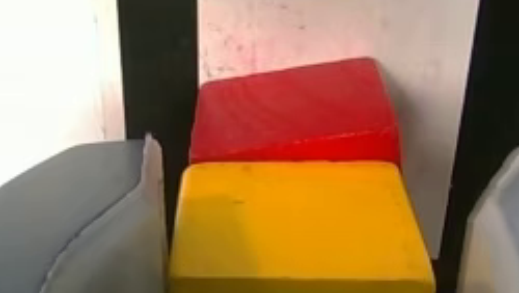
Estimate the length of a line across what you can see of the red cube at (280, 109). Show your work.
Real span: about 4.1 cm
Edge pixels: (196, 109), (395, 111)
Apparent span = sqrt((395 - 196)^2 + (111 - 109)^2) = 199 px
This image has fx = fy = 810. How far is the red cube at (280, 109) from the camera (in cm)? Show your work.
Distance = focal length * real span / apparent span = 810 * 4.1 / 199 = 16.7 cm
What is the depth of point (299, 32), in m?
0.183
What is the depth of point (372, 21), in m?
0.180
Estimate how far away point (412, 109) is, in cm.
18.9
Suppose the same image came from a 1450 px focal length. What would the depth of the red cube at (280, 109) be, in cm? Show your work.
Distance = focal length * real span / apparent span = 1450 * 4.1 / 199 = 29.9 cm
